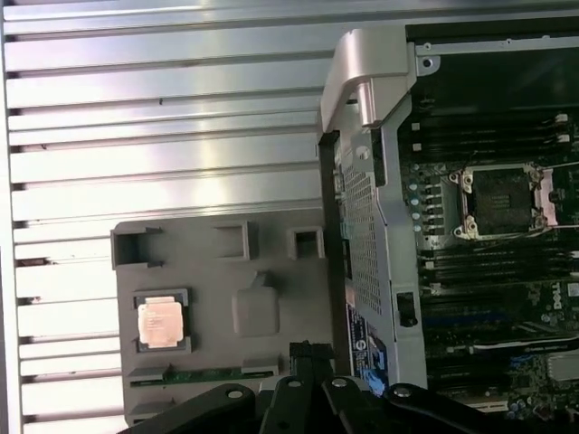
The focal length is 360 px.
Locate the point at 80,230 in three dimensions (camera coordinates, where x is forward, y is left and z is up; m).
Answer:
(0.370, 0.218, -0.009)

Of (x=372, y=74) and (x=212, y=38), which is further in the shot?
(x=212, y=38)

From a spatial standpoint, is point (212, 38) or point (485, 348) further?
point (212, 38)

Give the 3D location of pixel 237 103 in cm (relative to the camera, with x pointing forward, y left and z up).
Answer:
(37.9, 5.5, 12.5)

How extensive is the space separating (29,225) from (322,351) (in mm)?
368

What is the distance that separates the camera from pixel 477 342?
0.293 metres

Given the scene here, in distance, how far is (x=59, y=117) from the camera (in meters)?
0.374

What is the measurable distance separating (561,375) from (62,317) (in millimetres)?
508

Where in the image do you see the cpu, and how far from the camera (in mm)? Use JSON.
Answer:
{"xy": [162, 322], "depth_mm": 347}

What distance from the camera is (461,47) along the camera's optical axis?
0.214 meters

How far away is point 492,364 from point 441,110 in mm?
258

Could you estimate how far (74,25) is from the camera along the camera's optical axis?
377 mm

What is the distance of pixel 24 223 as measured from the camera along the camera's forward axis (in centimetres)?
37.4

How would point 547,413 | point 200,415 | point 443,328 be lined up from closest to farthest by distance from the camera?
point 200,415 → point 443,328 → point 547,413

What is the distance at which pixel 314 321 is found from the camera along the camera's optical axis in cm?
36.4

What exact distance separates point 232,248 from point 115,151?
0.160 meters

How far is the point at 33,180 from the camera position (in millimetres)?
370

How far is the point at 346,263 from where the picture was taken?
1.122 ft
